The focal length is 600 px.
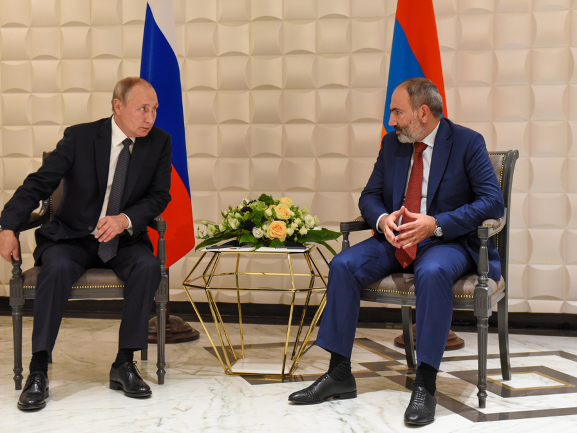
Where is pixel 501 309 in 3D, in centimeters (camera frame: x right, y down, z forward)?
(106, 46, 300)

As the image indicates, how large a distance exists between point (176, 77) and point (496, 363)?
247cm

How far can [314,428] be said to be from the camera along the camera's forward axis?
237 centimetres

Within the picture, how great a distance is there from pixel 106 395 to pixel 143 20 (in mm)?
2788

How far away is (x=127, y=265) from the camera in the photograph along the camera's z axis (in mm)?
2876

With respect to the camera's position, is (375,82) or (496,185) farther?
(375,82)

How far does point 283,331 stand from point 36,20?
294cm

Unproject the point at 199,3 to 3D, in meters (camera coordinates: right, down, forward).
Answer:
(-0.64, -1.53, 4.36)

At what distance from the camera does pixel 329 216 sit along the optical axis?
4.32 metres

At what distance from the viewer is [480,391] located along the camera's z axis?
102 inches

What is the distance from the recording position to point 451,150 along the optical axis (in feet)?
9.55

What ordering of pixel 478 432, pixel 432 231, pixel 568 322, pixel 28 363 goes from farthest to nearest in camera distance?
pixel 568 322 → pixel 28 363 → pixel 432 231 → pixel 478 432

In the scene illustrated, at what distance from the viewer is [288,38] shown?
430 centimetres

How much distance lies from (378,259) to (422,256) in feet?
0.67

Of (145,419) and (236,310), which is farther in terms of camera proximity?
(236,310)

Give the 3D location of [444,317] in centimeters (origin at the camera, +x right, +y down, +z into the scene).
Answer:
(65, 42, 251)

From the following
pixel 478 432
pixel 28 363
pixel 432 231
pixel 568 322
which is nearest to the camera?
pixel 478 432

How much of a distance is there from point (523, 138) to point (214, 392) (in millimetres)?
2669

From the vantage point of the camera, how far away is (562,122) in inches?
159

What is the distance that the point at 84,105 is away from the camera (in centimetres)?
451

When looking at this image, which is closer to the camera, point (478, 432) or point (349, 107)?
point (478, 432)

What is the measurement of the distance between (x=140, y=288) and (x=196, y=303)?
1692 mm

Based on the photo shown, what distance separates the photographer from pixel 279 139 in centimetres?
436
